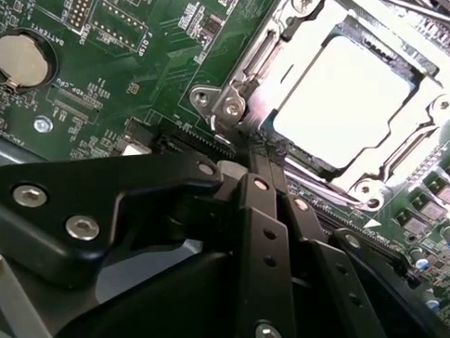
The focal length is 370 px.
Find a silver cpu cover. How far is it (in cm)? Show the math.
Position in the image: (338, 73)
Edges: (303, 152), (391, 7)
Span in pixels = sqrt((391 - 303)**2 + (152 - 7)**2) = 170 px
Actual span ~ 6.1 cm
Depth = focal length * actual span / span in pixels = 370 * 6.1 / 170 = 13.3 cm
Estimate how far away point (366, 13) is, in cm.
13.1
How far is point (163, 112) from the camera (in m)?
0.15
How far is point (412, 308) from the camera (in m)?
0.09
